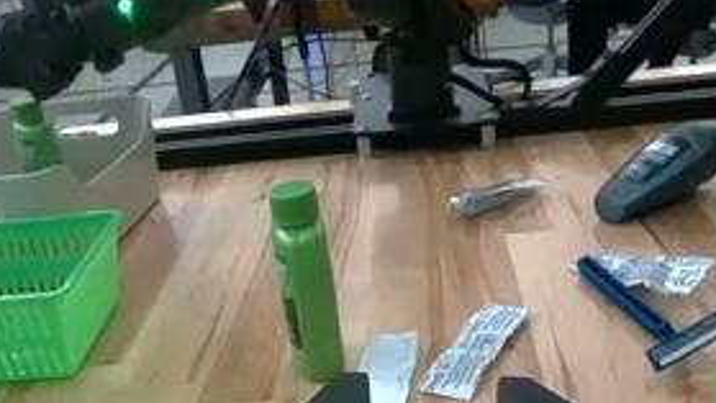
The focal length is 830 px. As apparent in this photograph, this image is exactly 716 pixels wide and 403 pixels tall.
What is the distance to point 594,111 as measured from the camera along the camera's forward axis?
0.747m

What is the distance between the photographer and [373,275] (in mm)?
517

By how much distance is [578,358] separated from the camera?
1.337 ft

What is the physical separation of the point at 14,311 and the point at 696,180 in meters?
0.437

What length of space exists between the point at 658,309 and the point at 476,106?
346mm

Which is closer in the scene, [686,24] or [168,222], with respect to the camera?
[168,222]

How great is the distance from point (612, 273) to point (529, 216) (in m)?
0.098

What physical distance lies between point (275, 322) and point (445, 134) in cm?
30.9

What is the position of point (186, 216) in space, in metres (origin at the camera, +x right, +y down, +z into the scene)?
(-0.132, 0.013, 0.641)

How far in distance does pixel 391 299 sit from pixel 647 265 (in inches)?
5.95

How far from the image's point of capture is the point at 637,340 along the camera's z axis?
41.6 cm

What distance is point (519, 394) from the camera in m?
0.096

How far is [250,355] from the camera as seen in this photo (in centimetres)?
44.7

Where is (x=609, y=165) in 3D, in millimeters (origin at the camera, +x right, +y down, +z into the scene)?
(192, -27, 641)

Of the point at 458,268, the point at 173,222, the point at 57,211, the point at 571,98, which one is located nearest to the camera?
the point at 458,268

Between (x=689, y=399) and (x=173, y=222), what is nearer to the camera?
(x=689, y=399)

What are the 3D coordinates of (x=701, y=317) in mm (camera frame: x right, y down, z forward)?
(179, 60, 429)

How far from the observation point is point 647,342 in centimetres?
41.2

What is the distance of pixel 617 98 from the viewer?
0.753 m

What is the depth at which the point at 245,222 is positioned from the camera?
621mm

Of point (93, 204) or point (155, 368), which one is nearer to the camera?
point (155, 368)

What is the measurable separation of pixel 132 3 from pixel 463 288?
0.902 feet

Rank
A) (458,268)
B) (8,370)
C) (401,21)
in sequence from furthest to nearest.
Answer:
(401,21) → (458,268) → (8,370)
